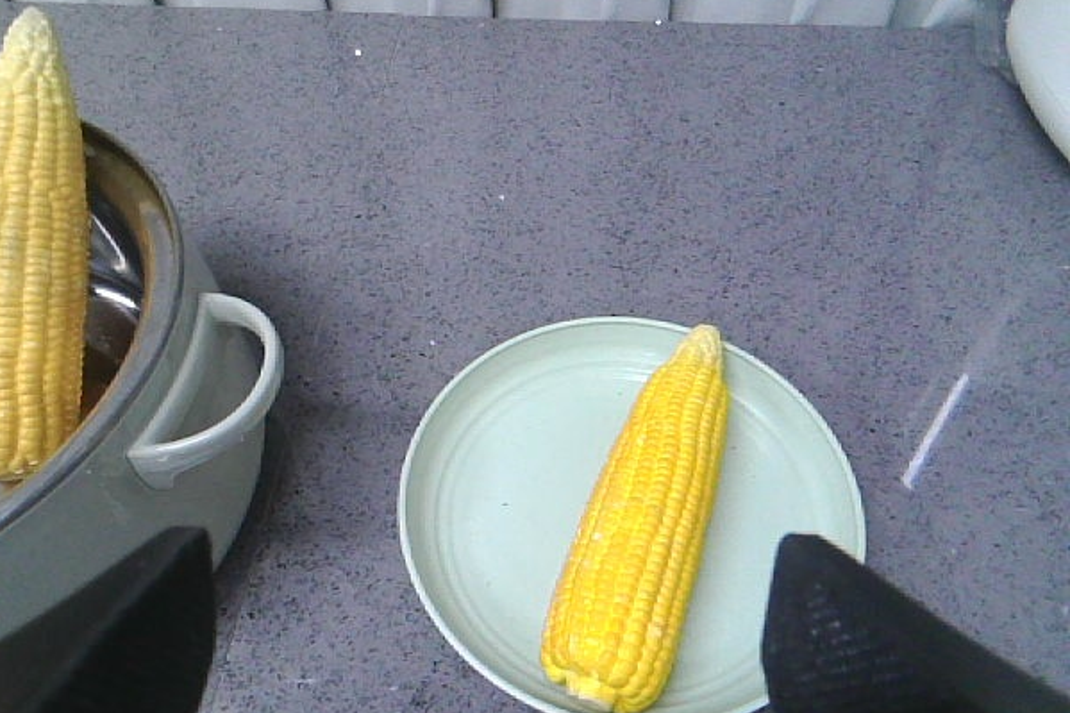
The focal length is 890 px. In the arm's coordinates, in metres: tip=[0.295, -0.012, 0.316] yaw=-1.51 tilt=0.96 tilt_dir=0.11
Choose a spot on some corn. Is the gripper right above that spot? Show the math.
Corn: at (611, 635)
Spot straight below the gripper: below the picture
Gap right in the picture: about 0.029 m
Gap up in the picture: about 0.059 m
Picture right, in the arm's axes = (cos(yaw), sin(yaw)) = (cos(-1.51), sin(-1.51)) = (0.061, -0.998)
Picture up, in the arm's axes = (-sin(yaw), cos(yaw)) = (0.998, 0.061)
Move = gap right * picture right + gap up * picture up = 0.029 * (0.061, -0.998) + 0.059 * (0.998, 0.061) = (0.061, -0.025) m
Target = tip + move = (0.295, -0.012) + (0.061, -0.025) = (0.356, -0.037) m
Distance to move = sqrt(0.061^2 + (-0.025)^2) = 0.066 m
Lined up (within 0.02 m)? 0.066 >= 0.02, so no
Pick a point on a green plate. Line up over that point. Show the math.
Green plate: at (508, 447)
Spot straight below the gripper: below the picture
Gap right in the picture: about -0.011 m
Gap up in the picture: about 0.160 m
Picture right, in the arm's axes = (cos(yaw), sin(yaw)) = (cos(-1.51), sin(-1.51)) = (0.061, -0.998)
Picture up, in the arm's axes = (-sin(yaw), cos(yaw)) = (0.998, 0.061)
Move = gap right * picture right + gap up * picture up = -0.011 * (0.061, -0.998) + 0.160 * (0.998, 0.061) = (0.159, 0.021) m
Target = tip + move = (0.295, -0.012) + (0.159, 0.021) = (0.454, 0.009) m
Distance to move = sqrt(0.159^2 + 0.021^2) = 0.160 m
Already lined up (within 0.02 m)? 0.160 >= 0.02, so no
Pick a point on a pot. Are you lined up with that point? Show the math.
Pot: at (163, 454)
Spot straight below the gripper: below the picture
Gap right in the picture: about -0.117 m
Gap up in the picture: about 0.094 m
Picture right, in the arm's axes = (cos(yaw), sin(yaw)) = (cos(-1.51), sin(-1.51)) = (0.061, -0.998)
Picture up, in the arm's axes = (-sin(yaw), cos(yaw)) = (0.998, 0.061)
Move = gap right * picture right + gap up * picture up = -0.117 * (0.061, -0.998) + 0.094 * (0.998, 0.061) = (0.087, 0.123) m
Target = tip + move = (0.295, -0.012) + (0.087, 0.123) = (0.382, 0.111) m
Distance to move = sqrt(0.087^2 + 0.123^2) = 0.151 m
Lined up (within 0.02 m)? 0.151 >= 0.02, so no
